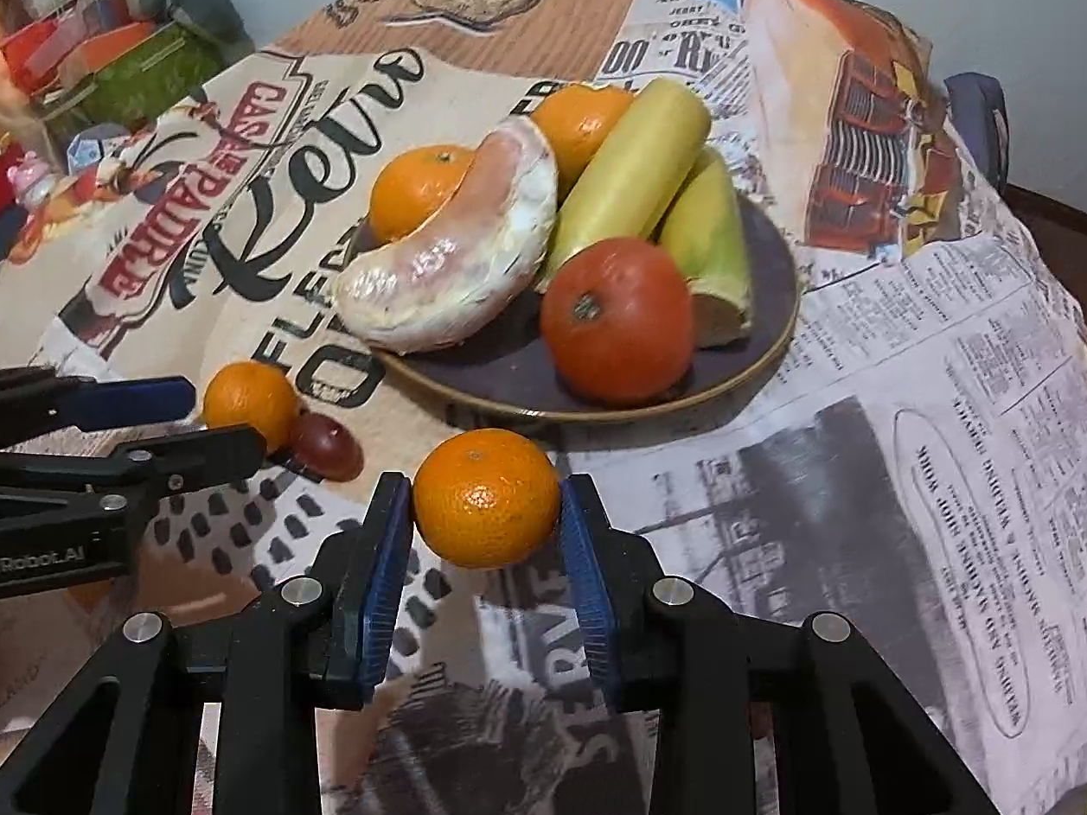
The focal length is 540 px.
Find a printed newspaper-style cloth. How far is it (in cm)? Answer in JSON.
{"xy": [921, 477], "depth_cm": 13.9}
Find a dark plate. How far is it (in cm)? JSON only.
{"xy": [503, 368], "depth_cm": 19.0}
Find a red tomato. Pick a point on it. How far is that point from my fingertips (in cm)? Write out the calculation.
Where the fingertips would meet: pixel (484, 509), depth ≈ 12.9 cm
Red tomato: pixel (618, 306), depth ≈ 14.2 cm
Forward = object depth - fingertip depth = 14.2 - 12.9 = 1.3 cm
Right of the fingertips ≈ 3.7 cm
Down from the fingertips ≈ -5.2 cm
Total distance = √(forward² + right² + down²) = √(1.3² + 3.7² + (-5.2)²) = 6.5 cm
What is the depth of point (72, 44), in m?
0.942
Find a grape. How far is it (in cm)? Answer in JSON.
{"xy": [321, 442], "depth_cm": 17.8}
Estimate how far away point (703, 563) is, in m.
0.145
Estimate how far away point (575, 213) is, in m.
0.189
